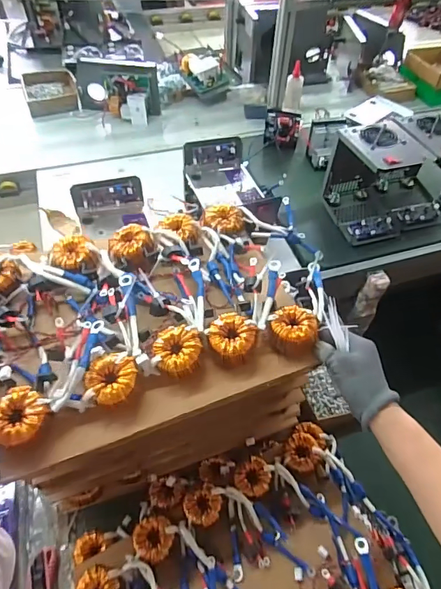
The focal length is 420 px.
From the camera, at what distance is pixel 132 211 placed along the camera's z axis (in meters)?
0.946

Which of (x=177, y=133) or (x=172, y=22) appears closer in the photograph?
(x=177, y=133)

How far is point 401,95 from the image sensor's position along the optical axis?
1500 mm

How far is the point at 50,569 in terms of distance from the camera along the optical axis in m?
0.620

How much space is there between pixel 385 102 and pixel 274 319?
115.9 cm

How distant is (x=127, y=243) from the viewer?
59.9cm

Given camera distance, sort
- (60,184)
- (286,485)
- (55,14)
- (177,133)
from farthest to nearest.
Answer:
(55,14) > (177,133) > (60,184) > (286,485)

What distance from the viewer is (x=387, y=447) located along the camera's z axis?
46.8 centimetres

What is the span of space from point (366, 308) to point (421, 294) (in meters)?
0.979

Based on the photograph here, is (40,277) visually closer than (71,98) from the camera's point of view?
Yes

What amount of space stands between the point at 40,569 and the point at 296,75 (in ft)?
4.582

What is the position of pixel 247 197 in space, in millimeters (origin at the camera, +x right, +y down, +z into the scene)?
(65, -234, 1005)

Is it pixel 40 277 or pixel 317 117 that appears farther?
pixel 317 117

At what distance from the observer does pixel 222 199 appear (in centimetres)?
98.6

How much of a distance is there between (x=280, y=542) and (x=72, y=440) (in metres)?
0.348

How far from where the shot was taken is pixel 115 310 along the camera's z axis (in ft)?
1.688

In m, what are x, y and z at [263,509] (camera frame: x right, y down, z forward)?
(0.065, 0.321, 0.625)

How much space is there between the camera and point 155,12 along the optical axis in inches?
79.16

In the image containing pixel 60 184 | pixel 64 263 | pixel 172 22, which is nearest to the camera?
pixel 64 263

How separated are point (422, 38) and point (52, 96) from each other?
6.269 feet

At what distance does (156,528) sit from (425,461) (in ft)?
1.247

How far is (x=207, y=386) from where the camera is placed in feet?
1.697

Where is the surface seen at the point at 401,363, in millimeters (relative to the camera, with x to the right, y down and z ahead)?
(878, 335, 2013)
